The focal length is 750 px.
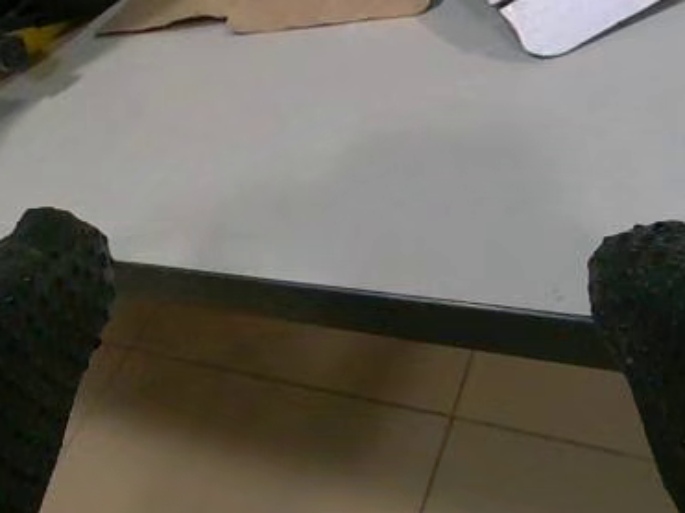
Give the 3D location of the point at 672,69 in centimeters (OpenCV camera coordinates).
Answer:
(7.6, -4.3, 17.1)

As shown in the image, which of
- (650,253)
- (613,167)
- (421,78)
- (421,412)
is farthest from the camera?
(421,412)

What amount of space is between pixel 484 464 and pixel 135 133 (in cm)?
72.2

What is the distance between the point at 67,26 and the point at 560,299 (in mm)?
259

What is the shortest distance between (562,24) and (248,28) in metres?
0.113

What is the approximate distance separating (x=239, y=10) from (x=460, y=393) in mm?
738

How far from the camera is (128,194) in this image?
0.215 m

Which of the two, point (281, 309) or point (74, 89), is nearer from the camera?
point (281, 309)

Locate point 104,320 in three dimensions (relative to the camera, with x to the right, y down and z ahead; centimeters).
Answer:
(-3.1, 0.8, 9.6)

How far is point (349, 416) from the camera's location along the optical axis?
37.66 inches

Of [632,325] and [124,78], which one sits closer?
[632,325]

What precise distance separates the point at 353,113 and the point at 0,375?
0.481 ft

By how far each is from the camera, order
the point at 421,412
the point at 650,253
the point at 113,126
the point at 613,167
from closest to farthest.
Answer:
the point at 650,253, the point at 613,167, the point at 113,126, the point at 421,412

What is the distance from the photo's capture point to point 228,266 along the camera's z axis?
181mm

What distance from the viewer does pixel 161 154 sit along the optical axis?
0.224m

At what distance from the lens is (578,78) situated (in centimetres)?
17.9

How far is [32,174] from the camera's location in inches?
9.50

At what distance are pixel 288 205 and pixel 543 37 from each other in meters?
0.078

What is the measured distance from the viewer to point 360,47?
0.736ft

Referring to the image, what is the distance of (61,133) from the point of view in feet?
0.829

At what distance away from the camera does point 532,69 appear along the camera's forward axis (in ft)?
0.617

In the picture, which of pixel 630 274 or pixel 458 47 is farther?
pixel 458 47

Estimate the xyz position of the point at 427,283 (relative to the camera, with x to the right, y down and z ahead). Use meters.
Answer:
(0.017, 0.005, 0.156)
